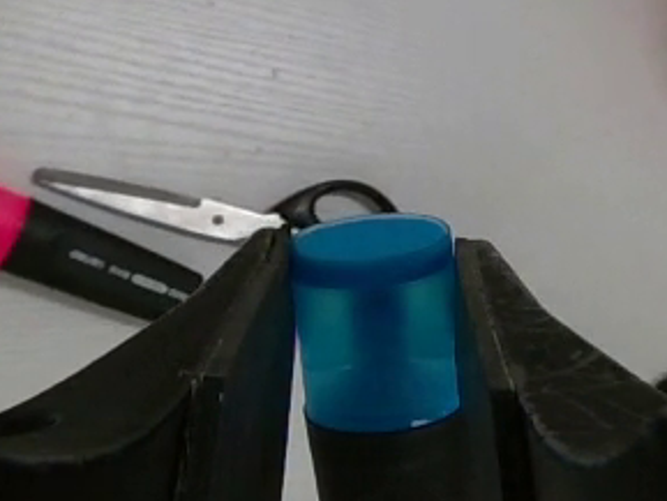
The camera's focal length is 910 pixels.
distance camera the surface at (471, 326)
10.1 centimeters
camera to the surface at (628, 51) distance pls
50.4 centimeters
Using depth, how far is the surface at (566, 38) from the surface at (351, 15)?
13.8 centimeters
